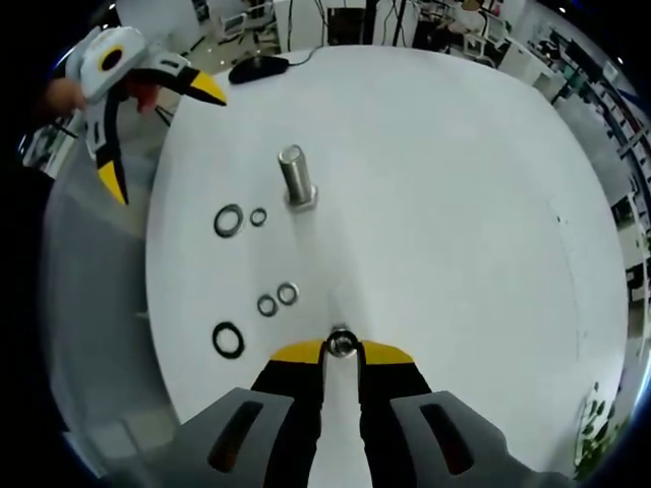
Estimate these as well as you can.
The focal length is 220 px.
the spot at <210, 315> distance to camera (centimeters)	17.4
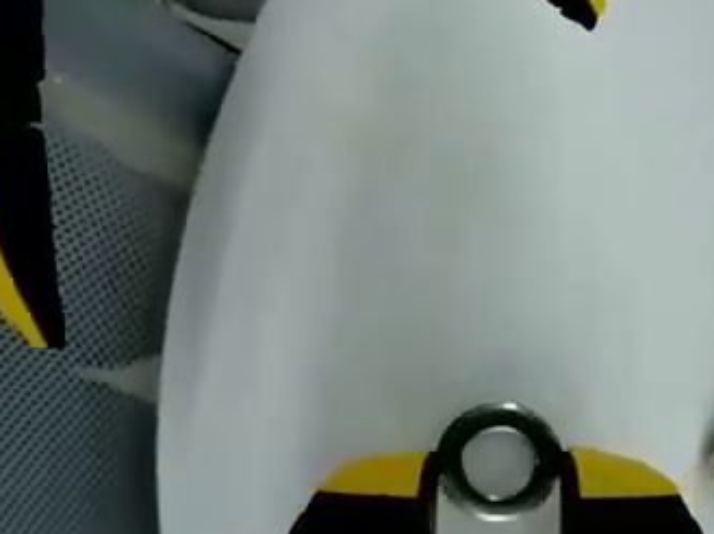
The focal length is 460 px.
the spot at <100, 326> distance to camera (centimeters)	16.1
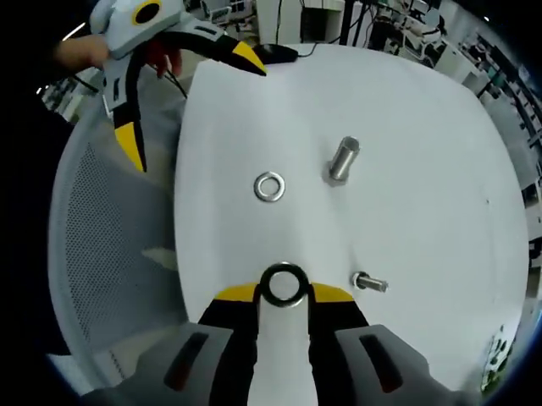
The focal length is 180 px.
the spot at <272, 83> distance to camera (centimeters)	26.4
